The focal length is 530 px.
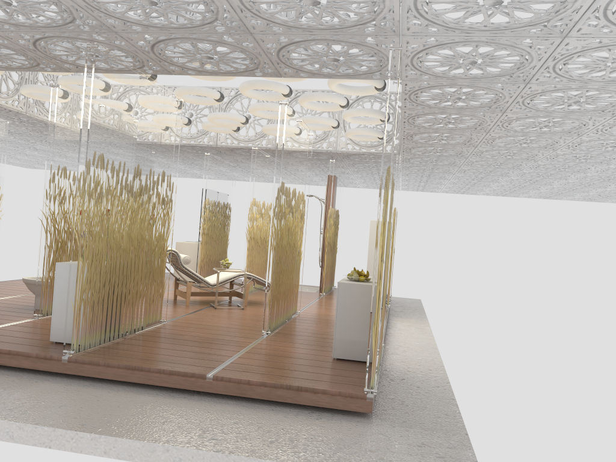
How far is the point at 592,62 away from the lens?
14.9 feet

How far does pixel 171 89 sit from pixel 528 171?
25.0 ft

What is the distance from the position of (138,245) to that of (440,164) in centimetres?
738

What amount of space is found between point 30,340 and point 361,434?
3159 mm

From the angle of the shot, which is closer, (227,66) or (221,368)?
(221,368)

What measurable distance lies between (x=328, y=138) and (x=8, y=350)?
23.8ft

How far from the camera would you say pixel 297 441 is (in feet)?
11.1

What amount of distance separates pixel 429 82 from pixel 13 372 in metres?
4.67

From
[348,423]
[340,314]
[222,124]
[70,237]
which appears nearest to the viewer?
[348,423]

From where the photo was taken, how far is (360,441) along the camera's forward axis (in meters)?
3.46

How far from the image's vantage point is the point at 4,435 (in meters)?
3.37

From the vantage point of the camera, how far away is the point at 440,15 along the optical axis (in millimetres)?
3842

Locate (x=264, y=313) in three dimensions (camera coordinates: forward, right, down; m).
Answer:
(5.91, -0.48, 0.92)

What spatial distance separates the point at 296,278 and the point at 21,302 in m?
3.57

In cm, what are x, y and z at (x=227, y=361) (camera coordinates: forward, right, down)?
(464, -70, 113)

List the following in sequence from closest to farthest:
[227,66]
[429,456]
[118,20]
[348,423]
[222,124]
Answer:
[429,456] → [348,423] → [118,20] → [227,66] → [222,124]

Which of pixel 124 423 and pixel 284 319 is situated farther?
pixel 284 319

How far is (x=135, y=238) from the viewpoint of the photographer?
532cm

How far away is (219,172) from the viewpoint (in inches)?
441

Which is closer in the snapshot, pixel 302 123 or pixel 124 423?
pixel 124 423

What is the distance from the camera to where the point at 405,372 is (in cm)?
538

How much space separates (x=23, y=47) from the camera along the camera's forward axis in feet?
17.4

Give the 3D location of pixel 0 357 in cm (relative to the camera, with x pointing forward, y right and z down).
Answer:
(442, -255, 105)
